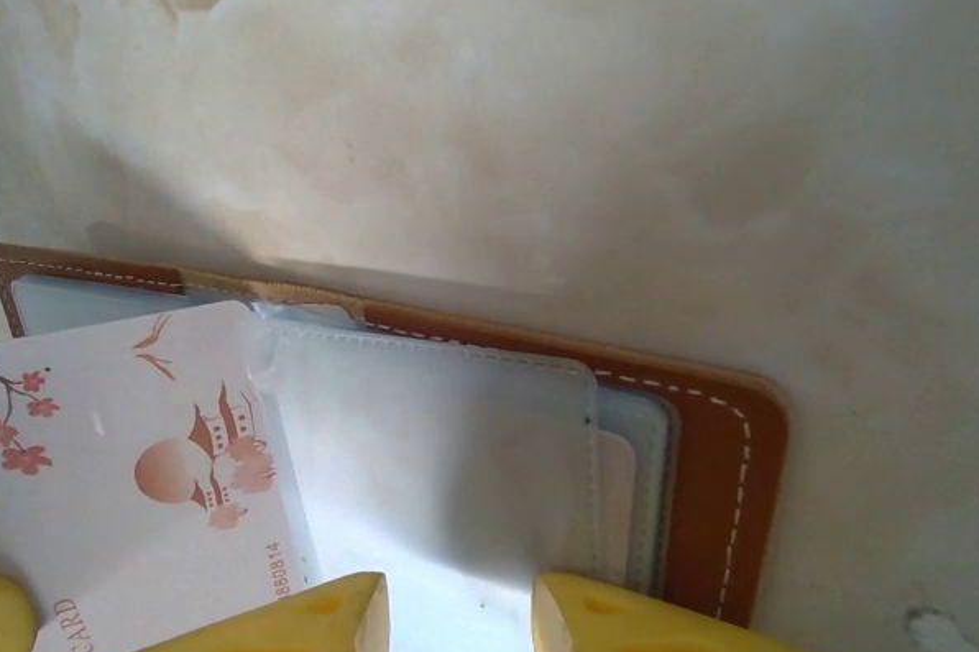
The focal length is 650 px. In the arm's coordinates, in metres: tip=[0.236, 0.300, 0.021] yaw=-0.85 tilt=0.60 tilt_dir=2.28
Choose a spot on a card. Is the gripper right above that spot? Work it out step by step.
Card: pixel (112, 475)
Spot straight below the gripper: (481, 585)
Gap right in the image ≈ -0.055 m
Gap up in the image ≈ 0.011 m
Image right, in the arm's axes = (cos(yaw), sin(yaw)) = (cos(-0.85), sin(-0.85)) = (0.660, -0.751)
Image up, in the arm's axes = (-sin(yaw), cos(yaw)) = (0.751, 0.660)
Move = gap right × image right + gap up × image up = -0.055 × (0.660, -0.751) + 0.011 × (0.751, 0.660) = (-0.028, 0.049) m
New position = tip + move = (0.236, 0.300) + (-0.028, 0.049) = (0.208, 0.349) m
Distance to move = √((-0.028)² + 0.049²) = 0.056 m
Lined up (within 0.02 m)? 0.056 ≥ 0.02, so no
